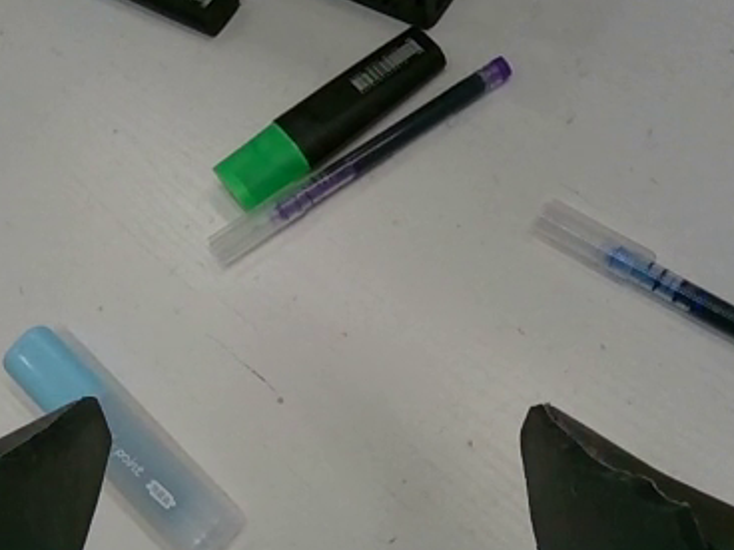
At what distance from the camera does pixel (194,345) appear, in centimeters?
approx. 31 cm

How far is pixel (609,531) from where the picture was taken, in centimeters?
approx. 10 cm

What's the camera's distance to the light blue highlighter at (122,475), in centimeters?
approx. 29 cm

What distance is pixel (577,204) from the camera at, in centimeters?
approx. 30 cm

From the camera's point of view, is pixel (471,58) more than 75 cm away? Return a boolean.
false

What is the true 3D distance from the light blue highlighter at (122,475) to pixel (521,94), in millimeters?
approx. 220 mm

